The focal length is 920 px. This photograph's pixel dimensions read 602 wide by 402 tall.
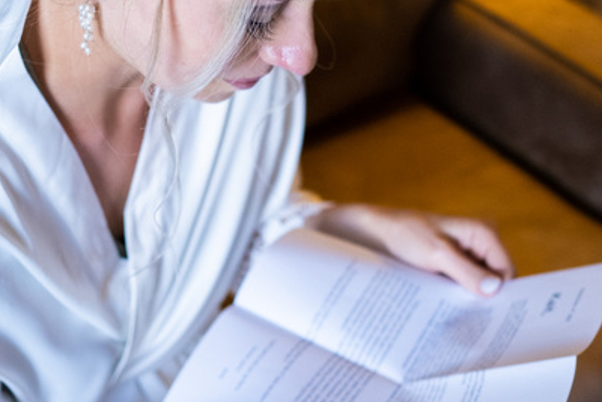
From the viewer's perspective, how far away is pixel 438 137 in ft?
5.04

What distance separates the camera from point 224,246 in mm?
1014

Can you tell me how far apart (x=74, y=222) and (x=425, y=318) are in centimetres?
36

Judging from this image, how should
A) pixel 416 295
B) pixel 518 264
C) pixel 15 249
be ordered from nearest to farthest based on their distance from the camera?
pixel 15 249, pixel 416 295, pixel 518 264

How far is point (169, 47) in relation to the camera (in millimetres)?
738

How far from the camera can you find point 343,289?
3.14ft

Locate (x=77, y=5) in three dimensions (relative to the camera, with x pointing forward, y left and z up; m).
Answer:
(0.78, 0.19, 0.17)

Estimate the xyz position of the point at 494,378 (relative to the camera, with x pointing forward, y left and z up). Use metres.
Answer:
(0.81, -0.17, -0.15)

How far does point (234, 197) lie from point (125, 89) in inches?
7.3

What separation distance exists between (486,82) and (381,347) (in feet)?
2.43

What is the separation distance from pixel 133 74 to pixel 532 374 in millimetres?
450

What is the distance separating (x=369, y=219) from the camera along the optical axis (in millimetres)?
1080

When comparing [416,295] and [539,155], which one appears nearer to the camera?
[416,295]

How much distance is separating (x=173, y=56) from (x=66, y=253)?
226mm

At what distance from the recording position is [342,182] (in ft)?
4.69

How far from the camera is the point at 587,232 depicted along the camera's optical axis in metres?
1.38

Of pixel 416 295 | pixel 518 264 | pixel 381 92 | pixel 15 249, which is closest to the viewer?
pixel 15 249

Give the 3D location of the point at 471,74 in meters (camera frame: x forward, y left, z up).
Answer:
(1.54, -0.27, 0.20)

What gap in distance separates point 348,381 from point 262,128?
0.33 meters

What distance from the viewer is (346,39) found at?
1444 millimetres

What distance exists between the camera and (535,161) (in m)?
1.49

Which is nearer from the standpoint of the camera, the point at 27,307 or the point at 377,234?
the point at 27,307

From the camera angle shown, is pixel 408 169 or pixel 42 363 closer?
pixel 42 363
